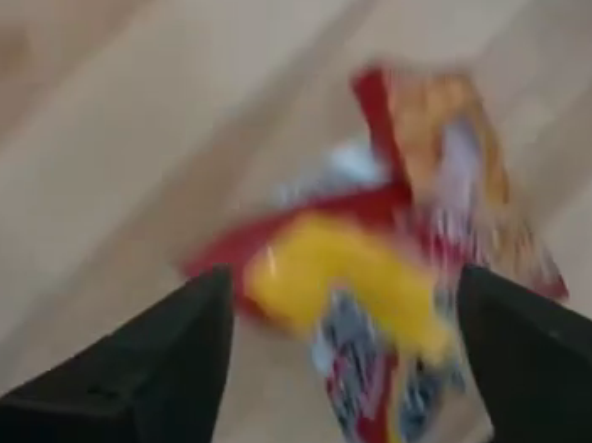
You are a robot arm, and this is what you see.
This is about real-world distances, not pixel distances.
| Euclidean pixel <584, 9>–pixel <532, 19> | 23 mm |
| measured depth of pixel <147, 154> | 185 mm |
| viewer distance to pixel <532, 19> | 201 mm |
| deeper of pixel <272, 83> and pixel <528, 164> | pixel <528, 164> |
